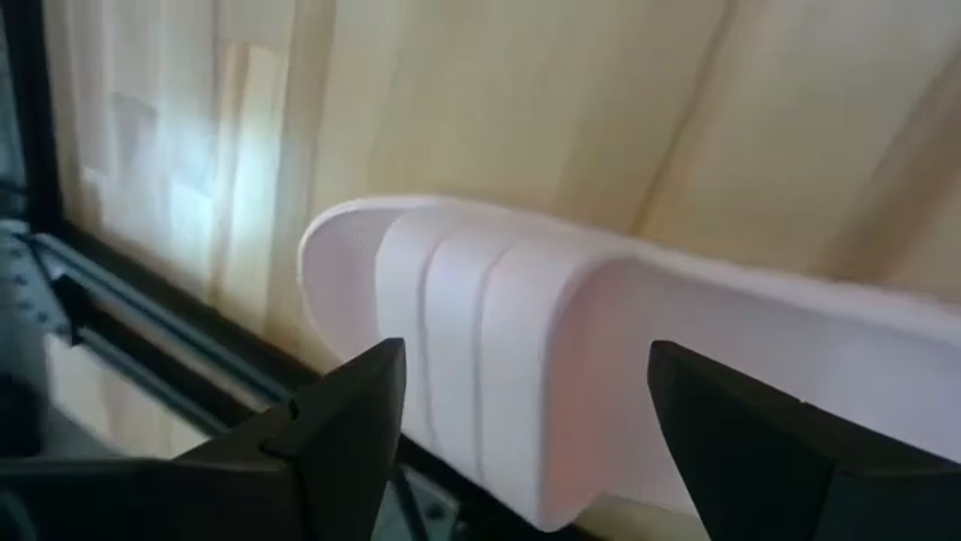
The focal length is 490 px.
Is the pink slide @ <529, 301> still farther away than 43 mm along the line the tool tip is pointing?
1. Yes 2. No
2
